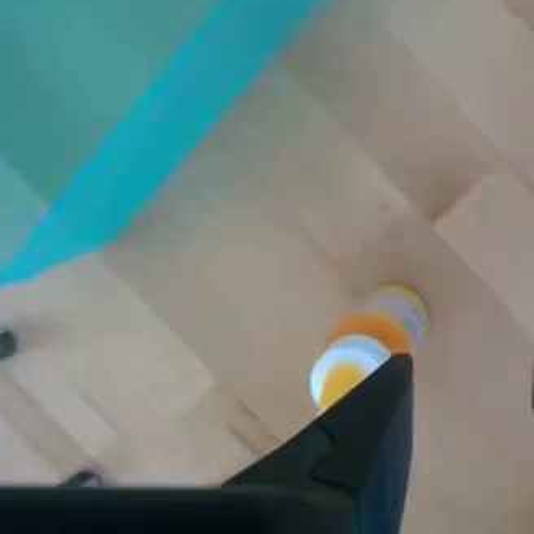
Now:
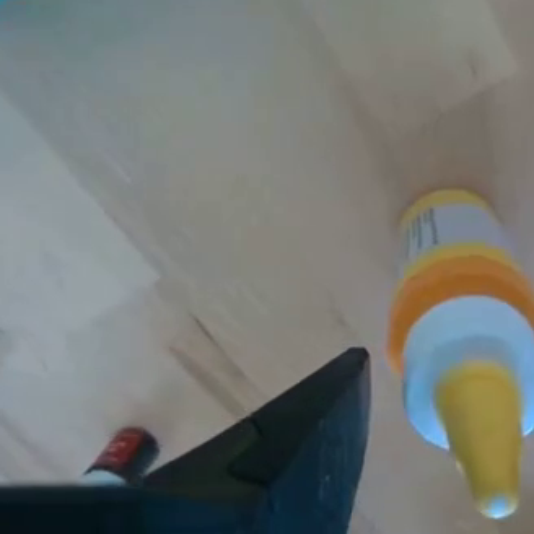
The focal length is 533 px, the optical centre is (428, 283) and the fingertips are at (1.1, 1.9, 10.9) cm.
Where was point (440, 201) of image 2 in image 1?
[375, 294]
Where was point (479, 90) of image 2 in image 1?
[389, 220]
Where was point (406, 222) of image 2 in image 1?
[363, 312]
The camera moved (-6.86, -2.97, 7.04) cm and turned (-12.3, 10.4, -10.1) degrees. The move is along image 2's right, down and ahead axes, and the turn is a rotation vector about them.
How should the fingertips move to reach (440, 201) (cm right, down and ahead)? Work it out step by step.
In image 1: (375, 294)
Lens distortion: small
Without the rotation = (375, 294) rotated by (12.3, -10.4, 10.1) degrees = (282, 158)
Parallax in x = 282 − 440 = -158 px
Pixels from centre = 282 − 428 = -146 px
Depth = (focal length × move right − pixels from centre × move ahead) ÷ parallax = (533 × (-6.86) − (-146) × 7.04) ÷ (-158) = (-3656.38 − (-1027.84)) ÷ (-158) = -2628.54 ÷ (-158) = 16.6 cm
Right of the camera = (x − centre x) × depth ÷ focal length = (440 − 428) × 16.6 ÷ 533 = 0.4 cm
Down from the camera = (y − centre y) × depth ÷ focal length = (201 − 283) × 16.6 ÷ 533 = -2.6 cm
From the fingertips = (right, down, depth) − fingertips = (0.4, -2.6, 16.6) − (1.1, 1.9, 10.9) = (-0.7, -4.5, 5.7) cm
Between the fingers? no
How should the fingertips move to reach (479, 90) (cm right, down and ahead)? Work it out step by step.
In image 1: (389, 220)
Lens distortion: small
Without the rotation = (389, 220) rotated by (12.3, -10.4, 10.1) degrees = (308, 80)
Parallax in x = 308 − 479 = -171 px
Pixels from centre = 308 − 428 = -120 px
Depth = (focal length × move right − pixels from centre × move ahead) ÷ parallax = (533 × (-6.86) − (-120) × 7.04) ÷ (-171) = (-3656.38 − (-844.8)) ÷ (-171) = -2811.58 ÷ (-171) = 16.4 cm
Right of the camera = (x − centre x) × depth ÷ focal length = (479 − 428) × 16.4 ÷ 533 = 1.6 cm
Down from the camera = (y − centre y) × depth ÷ focal length = (90 − 283) × 16.4 ÷ 533 = -5.9 cm
From the fingertips = (right, down, depth) − fingertips = (1.6, -5.9, 16.4) − (1.1, 1.9, 10.9) = (0.5, -7.8, 5.5) cm
Between the fingers? no
